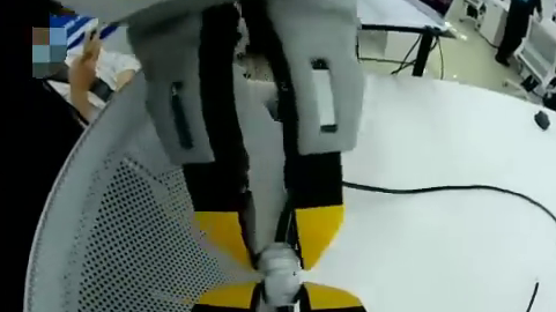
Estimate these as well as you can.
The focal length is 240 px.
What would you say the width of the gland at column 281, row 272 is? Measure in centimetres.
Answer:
roughly 1.8 centimetres
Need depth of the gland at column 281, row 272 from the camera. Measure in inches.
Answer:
The depth is 4.0 inches.
